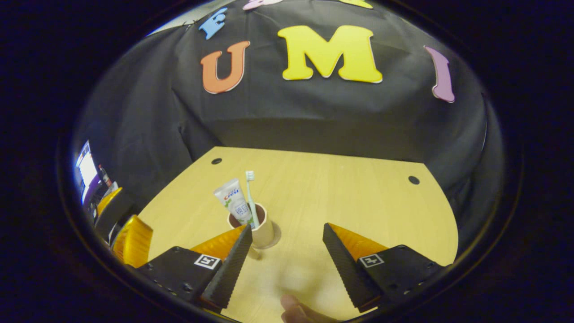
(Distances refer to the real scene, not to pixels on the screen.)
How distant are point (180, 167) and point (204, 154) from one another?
0.167m

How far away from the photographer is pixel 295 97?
1.515 ft

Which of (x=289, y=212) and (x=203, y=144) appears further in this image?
(x=203, y=144)

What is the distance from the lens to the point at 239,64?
409 mm

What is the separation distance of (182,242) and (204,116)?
608 mm

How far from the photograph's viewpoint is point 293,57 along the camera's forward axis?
36.6cm

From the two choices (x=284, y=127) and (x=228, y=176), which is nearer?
(x=228, y=176)

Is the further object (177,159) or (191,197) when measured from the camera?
(177,159)

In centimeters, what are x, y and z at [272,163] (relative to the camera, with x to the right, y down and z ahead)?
(-6.5, -1.0, 55.7)

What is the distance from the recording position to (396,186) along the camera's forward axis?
38.7 centimetres

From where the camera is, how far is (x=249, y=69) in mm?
428

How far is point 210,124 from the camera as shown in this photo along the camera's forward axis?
0.590 meters

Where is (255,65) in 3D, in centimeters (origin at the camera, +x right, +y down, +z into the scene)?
(-13.1, -44.1, 41.5)

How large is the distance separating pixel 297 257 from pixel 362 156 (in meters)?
0.497

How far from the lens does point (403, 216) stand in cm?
28.2

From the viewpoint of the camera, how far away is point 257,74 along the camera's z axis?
440 millimetres

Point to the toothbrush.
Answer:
(254, 213)

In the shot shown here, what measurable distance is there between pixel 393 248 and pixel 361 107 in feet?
1.586

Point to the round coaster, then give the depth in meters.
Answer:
(273, 242), 0.273 meters
